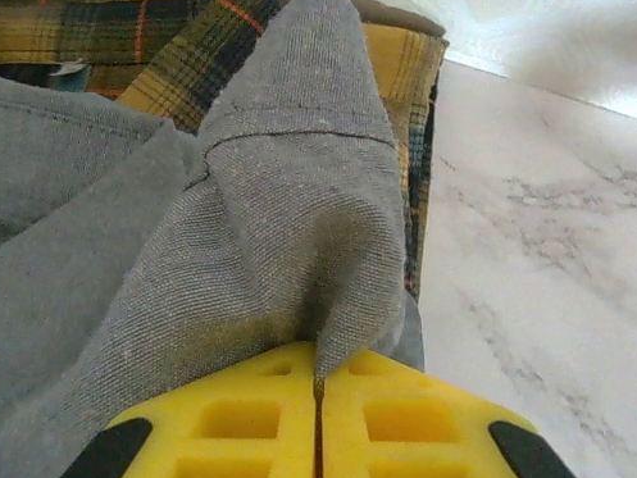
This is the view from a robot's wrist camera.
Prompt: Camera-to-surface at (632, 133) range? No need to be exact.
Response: 0.24 metres

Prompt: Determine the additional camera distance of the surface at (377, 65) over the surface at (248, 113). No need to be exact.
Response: 0.13 metres

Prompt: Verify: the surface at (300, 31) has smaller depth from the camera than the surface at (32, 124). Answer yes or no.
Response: yes

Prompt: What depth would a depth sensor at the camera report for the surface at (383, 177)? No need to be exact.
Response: 0.08 metres

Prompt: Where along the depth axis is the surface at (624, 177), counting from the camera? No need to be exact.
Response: 0.24 metres

